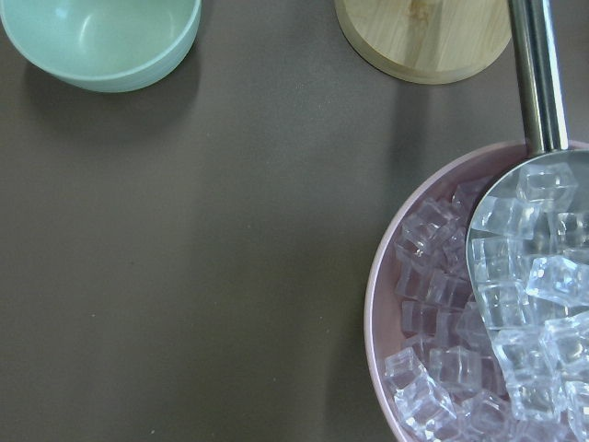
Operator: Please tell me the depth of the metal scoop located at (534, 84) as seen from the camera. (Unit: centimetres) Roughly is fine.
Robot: 21 cm.
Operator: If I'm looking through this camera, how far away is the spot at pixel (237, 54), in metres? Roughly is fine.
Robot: Looks like 0.34 m.
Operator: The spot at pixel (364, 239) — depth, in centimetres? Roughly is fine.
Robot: It's roughly 32 cm from the lens.
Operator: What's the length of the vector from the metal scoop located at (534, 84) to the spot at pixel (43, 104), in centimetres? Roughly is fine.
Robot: approx 34 cm
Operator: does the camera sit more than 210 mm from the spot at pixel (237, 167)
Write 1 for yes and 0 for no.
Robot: 1
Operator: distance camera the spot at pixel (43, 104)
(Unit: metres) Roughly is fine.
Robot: It's about 0.33 m away.
